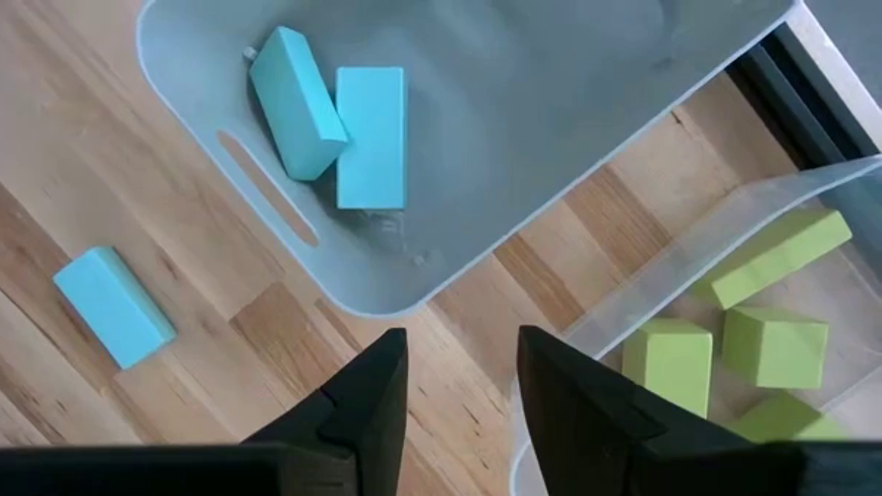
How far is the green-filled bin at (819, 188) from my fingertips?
6.2 inches
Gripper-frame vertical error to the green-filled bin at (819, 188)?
up 0.9 inches
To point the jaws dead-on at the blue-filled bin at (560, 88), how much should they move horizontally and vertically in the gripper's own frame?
right 2.2 inches, then up 2.2 inches
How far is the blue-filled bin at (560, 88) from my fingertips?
6.6 inches
